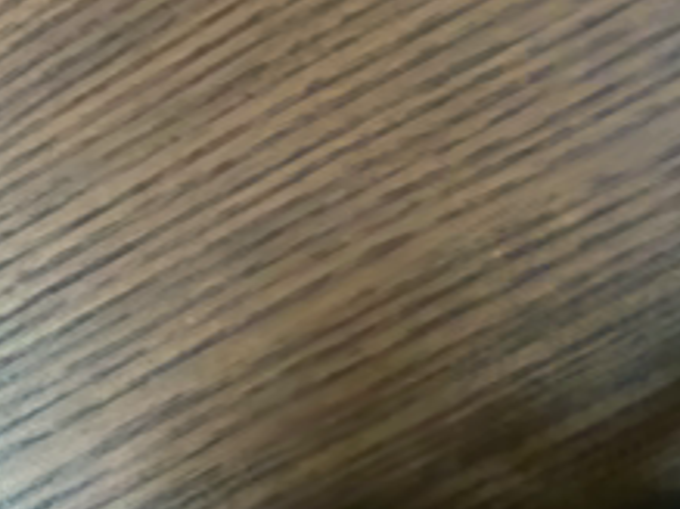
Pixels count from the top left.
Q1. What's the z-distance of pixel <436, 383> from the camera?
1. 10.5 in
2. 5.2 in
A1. 2

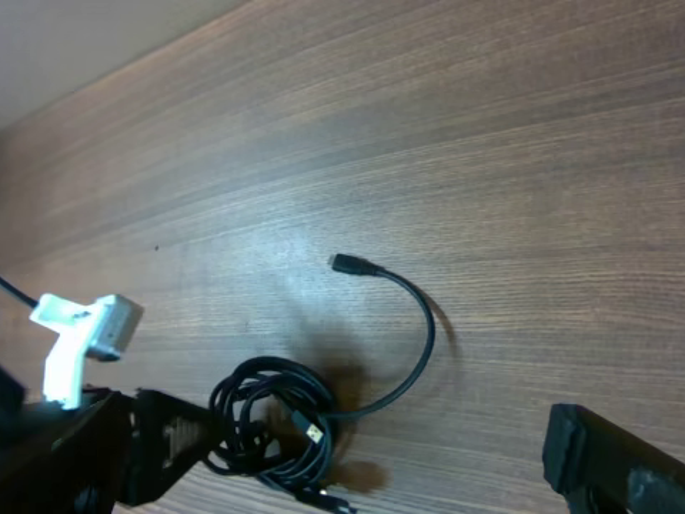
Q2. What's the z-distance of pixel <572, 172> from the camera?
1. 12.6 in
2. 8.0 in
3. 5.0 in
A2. 1

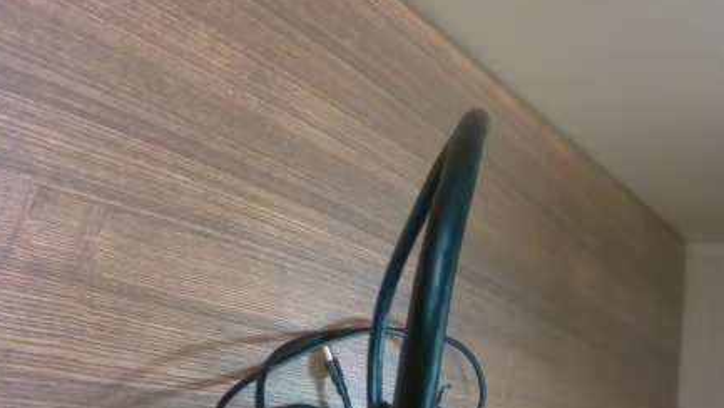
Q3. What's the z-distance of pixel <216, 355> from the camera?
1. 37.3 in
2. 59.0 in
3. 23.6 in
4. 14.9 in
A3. 4

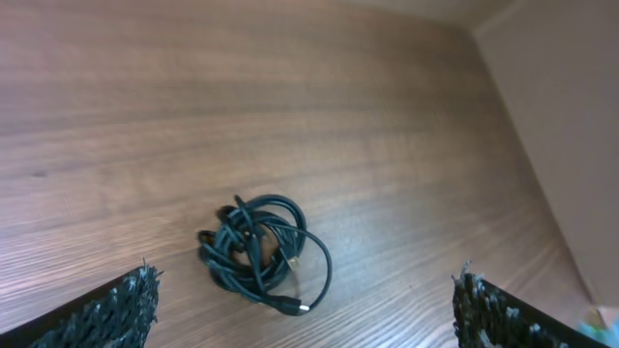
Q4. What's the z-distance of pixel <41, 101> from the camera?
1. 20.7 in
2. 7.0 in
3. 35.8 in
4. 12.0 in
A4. 4

